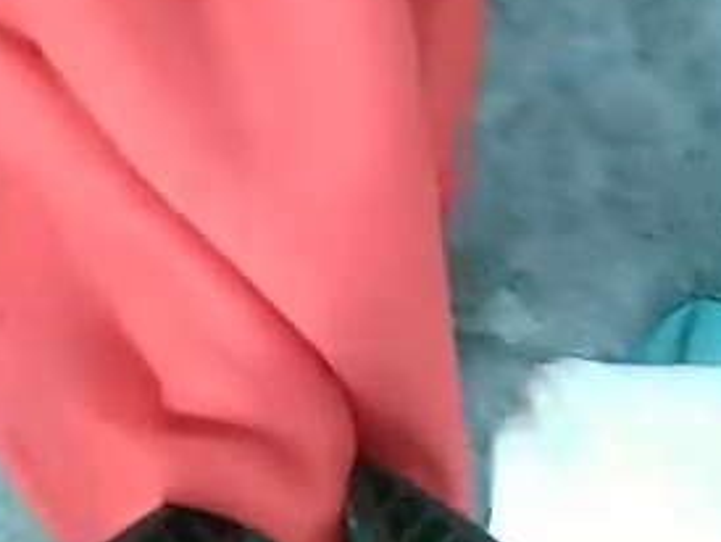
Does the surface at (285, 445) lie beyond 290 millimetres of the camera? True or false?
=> False.
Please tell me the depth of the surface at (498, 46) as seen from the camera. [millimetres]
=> Approx. 188 millimetres.
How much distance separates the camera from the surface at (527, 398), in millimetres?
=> Approx. 158 millimetres.
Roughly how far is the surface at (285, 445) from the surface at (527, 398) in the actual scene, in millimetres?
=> Approx. 43 millimetres.
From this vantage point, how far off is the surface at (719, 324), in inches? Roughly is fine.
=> Approx. 7 inches.
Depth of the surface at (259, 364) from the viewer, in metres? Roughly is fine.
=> Approx. 0.13 metres.
